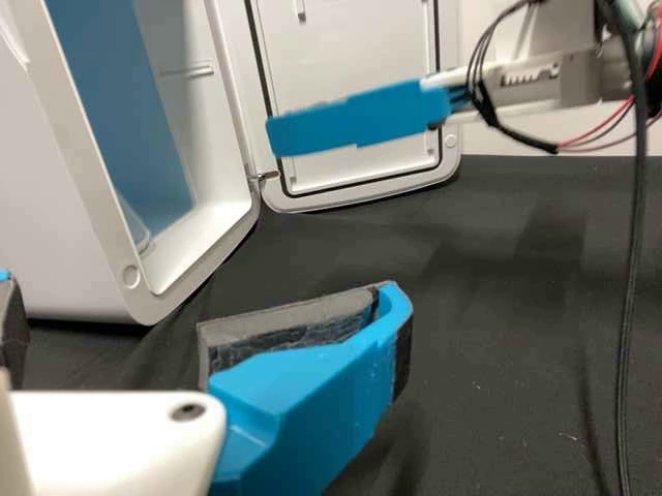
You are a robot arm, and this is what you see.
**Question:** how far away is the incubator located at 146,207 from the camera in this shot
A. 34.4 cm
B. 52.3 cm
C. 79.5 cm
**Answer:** B

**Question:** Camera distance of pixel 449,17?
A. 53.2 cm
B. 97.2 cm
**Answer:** A

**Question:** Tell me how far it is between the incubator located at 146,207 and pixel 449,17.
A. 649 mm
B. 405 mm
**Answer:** B

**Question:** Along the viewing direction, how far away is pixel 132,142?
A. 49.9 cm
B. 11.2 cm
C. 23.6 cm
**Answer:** A

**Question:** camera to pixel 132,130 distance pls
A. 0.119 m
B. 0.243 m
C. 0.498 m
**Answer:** C

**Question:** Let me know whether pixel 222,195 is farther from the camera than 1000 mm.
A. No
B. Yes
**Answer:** A

